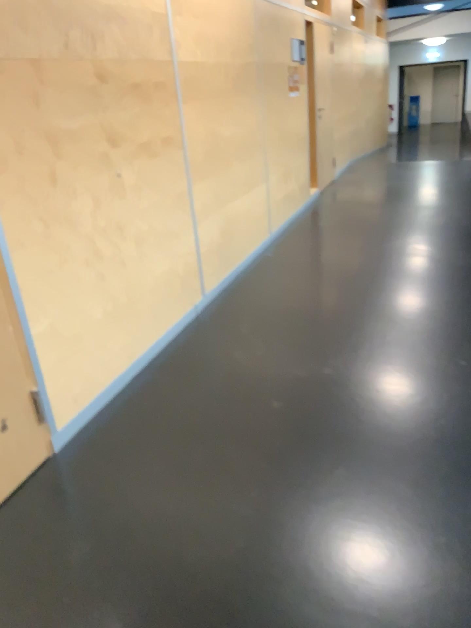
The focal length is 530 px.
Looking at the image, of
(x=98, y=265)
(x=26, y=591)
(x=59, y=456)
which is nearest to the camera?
(x=26, y=591)

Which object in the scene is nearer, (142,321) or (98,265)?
(98,265)

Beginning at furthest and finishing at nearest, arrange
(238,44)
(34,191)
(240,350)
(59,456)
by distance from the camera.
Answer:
(238,44)
(240,350)
(59,456)
(34,191)

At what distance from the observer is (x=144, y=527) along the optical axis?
1.85 meters

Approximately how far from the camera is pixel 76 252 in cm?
232

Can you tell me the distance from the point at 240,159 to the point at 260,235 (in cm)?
81

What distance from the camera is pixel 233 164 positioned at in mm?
3965

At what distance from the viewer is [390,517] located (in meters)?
1.77

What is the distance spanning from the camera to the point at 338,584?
1.56m

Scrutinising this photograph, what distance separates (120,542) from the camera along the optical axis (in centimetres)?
180

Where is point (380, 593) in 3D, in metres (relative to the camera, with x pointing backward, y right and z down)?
(-1.51, 0.42, 0.82)

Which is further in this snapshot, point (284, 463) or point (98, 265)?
point (98, 265)

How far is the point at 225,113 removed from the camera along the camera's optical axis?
3783mm

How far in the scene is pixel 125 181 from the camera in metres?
2.64

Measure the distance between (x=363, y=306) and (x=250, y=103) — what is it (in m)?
1.94

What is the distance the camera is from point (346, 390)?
255 centimetres

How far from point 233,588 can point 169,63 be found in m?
2.66

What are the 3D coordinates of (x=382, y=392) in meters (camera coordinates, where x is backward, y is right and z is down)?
(-2.49, 0.70, 0.40)

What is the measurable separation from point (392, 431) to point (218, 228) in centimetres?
209

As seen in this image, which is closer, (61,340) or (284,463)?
(284,463)

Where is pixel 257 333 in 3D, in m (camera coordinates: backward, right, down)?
(-3.25, 0.14, 0.16)

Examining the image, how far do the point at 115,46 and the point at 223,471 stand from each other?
2.00 m

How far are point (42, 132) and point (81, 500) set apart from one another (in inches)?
56.4
